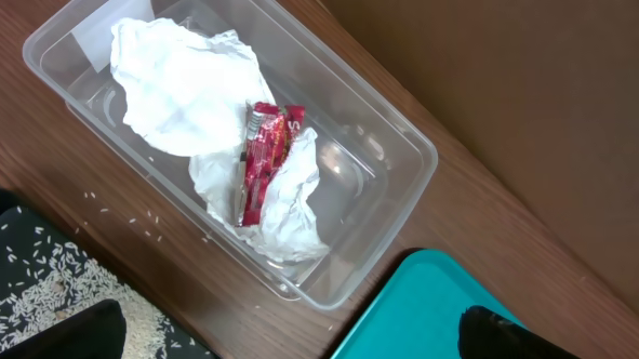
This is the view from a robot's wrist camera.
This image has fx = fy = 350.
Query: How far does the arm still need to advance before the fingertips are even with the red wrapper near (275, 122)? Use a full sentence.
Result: Along where the gripper points, the separation between its tips and the red wrapper is 11.4 in.
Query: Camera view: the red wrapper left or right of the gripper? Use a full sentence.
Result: Relative to the end effector, the red wrapper falls on the left.
